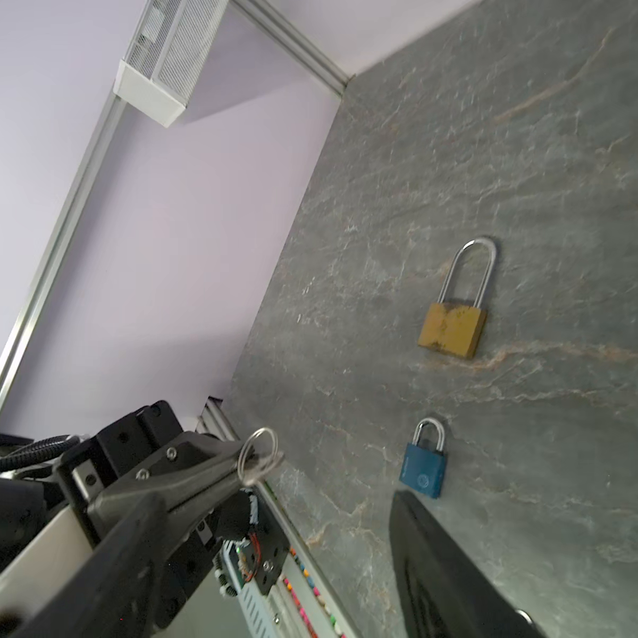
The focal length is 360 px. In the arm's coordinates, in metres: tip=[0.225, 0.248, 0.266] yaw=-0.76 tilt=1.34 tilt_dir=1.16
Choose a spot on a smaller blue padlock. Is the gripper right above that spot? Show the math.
Smaller blue padlock: pixel (423, 471)
Where the gripper would land: (635, 565)
Error right in the picture: about -0.114 m
Error up in the picture: about 0.075 m
Picture right, in the arm's axes = (cos(yaw), sin(yaw)) = (cos(-0.76), sin(-0.76)) = (0.725, -0.689)
Picture up, in the arm's axes = (-sin(yaw), cos(yaw)) = (0.689, 0.725)
Move = error right * picture right + error up * picture up = -0.114 * (0.725, -0.689) + 0.075 * (0.689, 0.725) = (-0.031, 0.133) m
Goal = tip + move = (0.225, 0.248) + (-0.031, 0.133) = (0.194, 0.381) m
Distance to move = sqrt((-0.031)^2 + 0.133^2) = 0.137 m
Lined up (within 0.02 m)? 0.137 >= 0.02, so no
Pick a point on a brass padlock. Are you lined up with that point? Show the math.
Brass padlock: pixel (453, 331)
Where the gripper would land: (635, 565)
Error right in the picture: about -0.044 m
Error up in the picture: about 0.176 m
Picture right, in the arm's axes = (cos(yaw), sin(yaw)) = (cos(-0.76), sin(-0.76)) = (0.725, -0.689)
Picture up, in the arm's axes = (-sin(yaw), cos(yaw)) = (0.689, 0.725)
Move = error right * picture right + error up * picture up = -0.044 * (0.725, -0.689) + 0.176 * (0.689, 0.725) = (0.089, 0.158) m
Goal = tip + move = (0.225, 0.248) + (0.089, 0.158) = (0.314, 0.406) m
Distance to move = sqrt(0.089^2 + 0.158^2) = 0.181 m
Lined up (within 0.02 m)? 0.181 >= 0.02, so no
